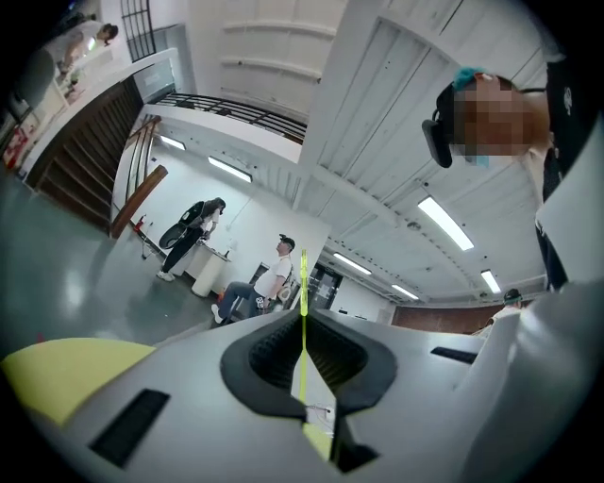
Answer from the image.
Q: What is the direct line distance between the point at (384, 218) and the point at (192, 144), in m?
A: 4.46m.
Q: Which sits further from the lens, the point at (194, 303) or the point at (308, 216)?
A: The point at (308, 216).
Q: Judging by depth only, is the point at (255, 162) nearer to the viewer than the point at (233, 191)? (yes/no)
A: Yes.
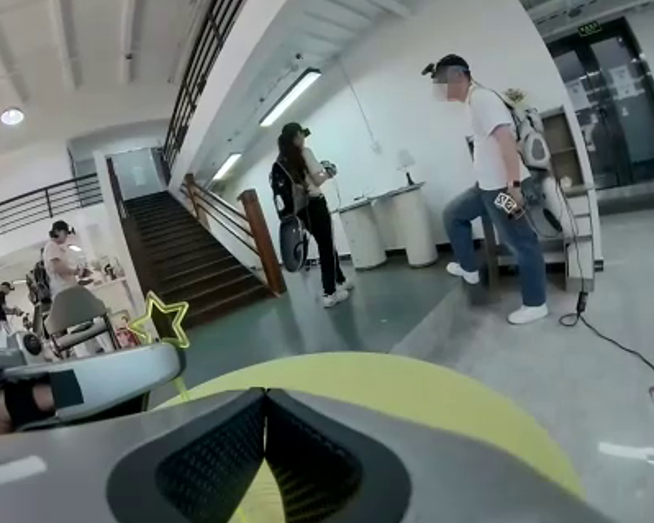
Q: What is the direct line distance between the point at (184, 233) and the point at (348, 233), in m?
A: 2.59m.
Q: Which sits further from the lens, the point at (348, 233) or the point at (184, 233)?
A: The point at (184, 233).
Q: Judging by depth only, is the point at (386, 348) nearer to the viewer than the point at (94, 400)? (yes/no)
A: No.
